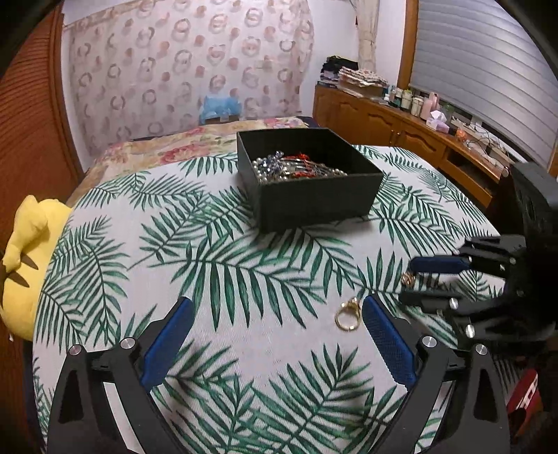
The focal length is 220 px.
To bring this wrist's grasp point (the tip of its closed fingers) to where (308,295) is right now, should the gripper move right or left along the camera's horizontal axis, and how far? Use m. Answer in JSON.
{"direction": "right", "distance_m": 0.023}

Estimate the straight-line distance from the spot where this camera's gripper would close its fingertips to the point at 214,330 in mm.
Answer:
55

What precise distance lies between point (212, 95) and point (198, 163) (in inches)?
72.06

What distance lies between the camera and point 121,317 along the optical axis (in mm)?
130

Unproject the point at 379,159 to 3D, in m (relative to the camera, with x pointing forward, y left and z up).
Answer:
(0.347, -0.186, 0.144)

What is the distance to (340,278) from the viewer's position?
174 mm

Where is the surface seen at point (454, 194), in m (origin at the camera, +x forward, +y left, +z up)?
(0.301, -0.336, 0.082)

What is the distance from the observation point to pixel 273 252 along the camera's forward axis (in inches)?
7.44

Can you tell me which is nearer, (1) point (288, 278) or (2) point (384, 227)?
(1) point (288, 278)

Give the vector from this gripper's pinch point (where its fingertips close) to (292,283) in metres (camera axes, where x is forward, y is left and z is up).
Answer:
(0.038, -0.011, -0.002)

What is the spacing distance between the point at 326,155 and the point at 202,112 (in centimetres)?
188.3

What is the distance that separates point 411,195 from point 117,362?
0.36 m

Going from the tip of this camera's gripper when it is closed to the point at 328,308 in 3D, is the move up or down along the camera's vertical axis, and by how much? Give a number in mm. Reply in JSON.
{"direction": "down", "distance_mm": 19}

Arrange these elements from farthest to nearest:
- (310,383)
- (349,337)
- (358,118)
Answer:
(358,118) > (349,337) > (310,383)

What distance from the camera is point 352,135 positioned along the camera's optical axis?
5.256ft

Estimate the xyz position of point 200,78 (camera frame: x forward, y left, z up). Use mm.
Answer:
(1427, 695, 1411)

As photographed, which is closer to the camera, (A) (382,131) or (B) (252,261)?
(B) (252,261)

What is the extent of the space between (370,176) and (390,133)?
1.43m

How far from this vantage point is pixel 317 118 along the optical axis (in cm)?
199.4

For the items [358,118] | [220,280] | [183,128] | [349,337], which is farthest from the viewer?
[183,128]

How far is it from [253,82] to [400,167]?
189.3 centimetres

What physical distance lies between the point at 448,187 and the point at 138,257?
50.1 cm

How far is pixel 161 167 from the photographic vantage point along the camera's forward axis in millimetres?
285

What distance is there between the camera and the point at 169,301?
14.8cm

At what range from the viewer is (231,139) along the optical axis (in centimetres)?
108.4

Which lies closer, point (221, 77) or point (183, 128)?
point (221, 77)

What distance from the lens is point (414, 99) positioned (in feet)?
3.76
